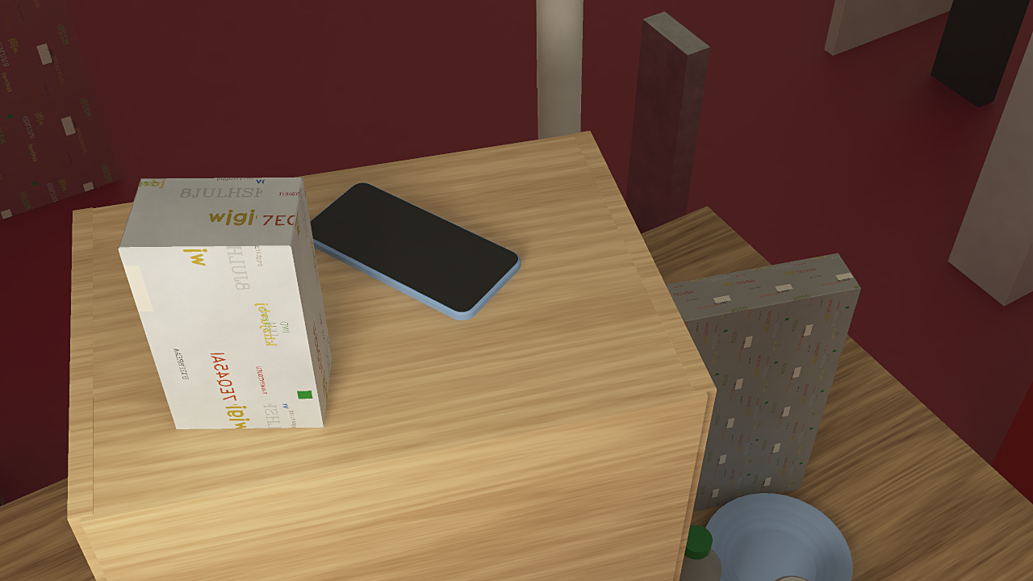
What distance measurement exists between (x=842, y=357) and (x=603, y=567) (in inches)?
27.24

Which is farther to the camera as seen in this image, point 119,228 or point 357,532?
point 119,228

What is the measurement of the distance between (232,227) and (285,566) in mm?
261

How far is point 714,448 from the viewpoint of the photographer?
4.059 feet

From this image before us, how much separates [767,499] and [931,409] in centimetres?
139.6

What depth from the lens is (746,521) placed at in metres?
1.30

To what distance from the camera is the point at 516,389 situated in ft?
2.56

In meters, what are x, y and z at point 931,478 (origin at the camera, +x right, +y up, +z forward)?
(0.481, -0.218, 1.353)

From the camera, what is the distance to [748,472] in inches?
50.71

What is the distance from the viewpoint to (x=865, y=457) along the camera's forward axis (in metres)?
1.37

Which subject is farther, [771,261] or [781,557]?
[771,261]

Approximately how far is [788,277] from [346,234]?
45.9cm

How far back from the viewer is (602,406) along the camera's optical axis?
770 mm

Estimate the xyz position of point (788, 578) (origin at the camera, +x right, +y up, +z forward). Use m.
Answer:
(0.258, -0.274, 1.106)

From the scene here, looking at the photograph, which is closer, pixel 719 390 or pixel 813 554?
pixel 719 390

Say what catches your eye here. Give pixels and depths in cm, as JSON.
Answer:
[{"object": "box", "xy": [766, 368], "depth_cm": 116.1}]

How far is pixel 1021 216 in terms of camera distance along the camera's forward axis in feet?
8.61

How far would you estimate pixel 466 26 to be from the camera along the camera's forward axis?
3.62 meters
